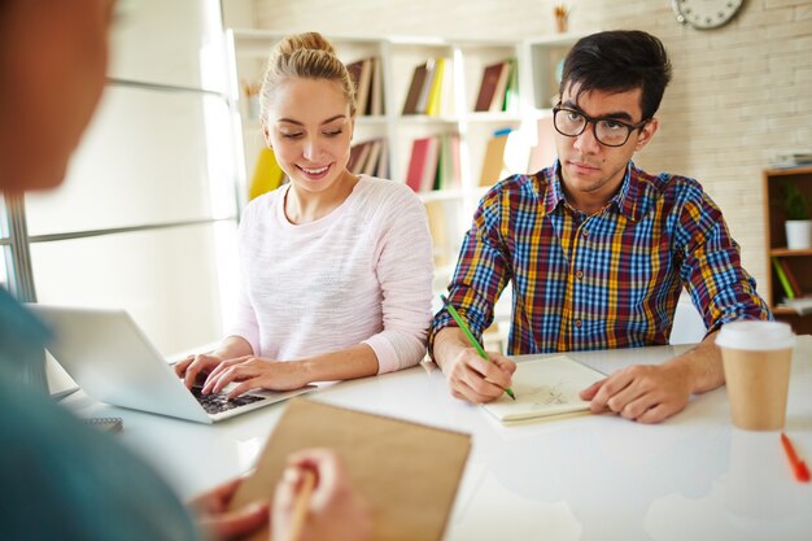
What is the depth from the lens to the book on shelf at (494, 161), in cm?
439.1
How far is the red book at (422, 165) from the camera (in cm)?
412.5
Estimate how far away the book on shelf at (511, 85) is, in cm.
446.5
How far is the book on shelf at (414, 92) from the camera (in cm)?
412.1
